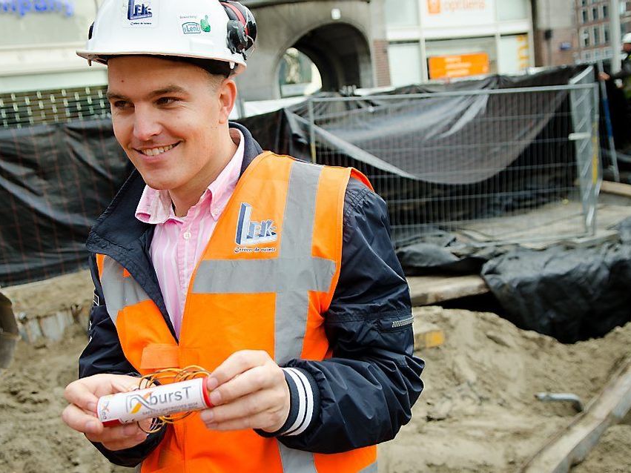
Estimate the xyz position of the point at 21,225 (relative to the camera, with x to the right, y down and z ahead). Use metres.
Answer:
(-3.99, -0.16, 8.95)

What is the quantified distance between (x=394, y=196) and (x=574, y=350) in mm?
2918

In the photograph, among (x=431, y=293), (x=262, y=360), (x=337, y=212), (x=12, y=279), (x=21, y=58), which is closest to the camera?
(x=262, y=360)

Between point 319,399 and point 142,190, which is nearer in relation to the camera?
point 319,399

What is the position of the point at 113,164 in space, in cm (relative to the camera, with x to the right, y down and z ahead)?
(-287, -102, 935)

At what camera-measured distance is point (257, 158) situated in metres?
1.95

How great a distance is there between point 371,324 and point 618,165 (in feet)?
35.3

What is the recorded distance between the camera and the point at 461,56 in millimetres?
20175

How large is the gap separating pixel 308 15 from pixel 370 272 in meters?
16.4

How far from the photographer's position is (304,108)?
8.22 meters

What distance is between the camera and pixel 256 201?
1.85m

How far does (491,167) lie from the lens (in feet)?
29.1

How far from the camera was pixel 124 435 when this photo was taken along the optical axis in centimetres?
159

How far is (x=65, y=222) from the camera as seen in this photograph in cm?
911

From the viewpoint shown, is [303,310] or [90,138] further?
[90,138]

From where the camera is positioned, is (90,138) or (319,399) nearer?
(319,399)

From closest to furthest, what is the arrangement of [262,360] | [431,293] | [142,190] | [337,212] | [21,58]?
[262,360] < [337,212] < [142,190] < [431,293] < [21,58]

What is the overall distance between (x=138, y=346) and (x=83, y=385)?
21 centimetres

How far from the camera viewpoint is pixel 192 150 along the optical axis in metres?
1.83

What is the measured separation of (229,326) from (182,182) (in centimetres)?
43

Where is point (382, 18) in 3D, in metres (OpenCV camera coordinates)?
(1.92, -6.19, 18.67)

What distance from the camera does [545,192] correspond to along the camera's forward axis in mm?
9272

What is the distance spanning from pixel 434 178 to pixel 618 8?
8625 mm
